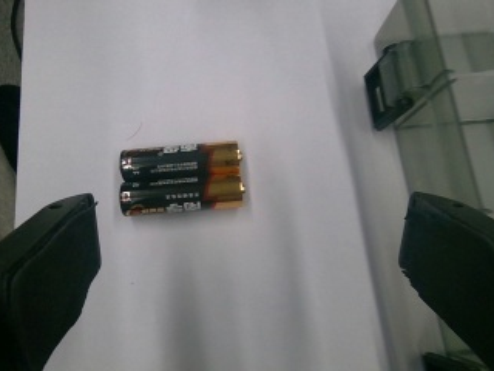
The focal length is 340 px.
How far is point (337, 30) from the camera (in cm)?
16.8
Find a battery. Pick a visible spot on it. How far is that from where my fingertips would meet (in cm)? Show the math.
Where the fingertips would meet: at (246, 205), depth ≈ 11.2 cm
Battery: at (207, 158), depth ≈ 13.6 cm
Forward = object depth - fingertip depth = 13.6 - 11.2 = 2.4 cm
Right of the fingertips ≈ -1.4 cm
Down from the fingertips ≈ -1.8 cm
Total distance = √(forward² + right² + down²) = √(2.4² + (-1.4)² + (-1.8)²) = 3.3 cm
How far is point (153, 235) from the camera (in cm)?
14.3
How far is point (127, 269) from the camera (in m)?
0.139
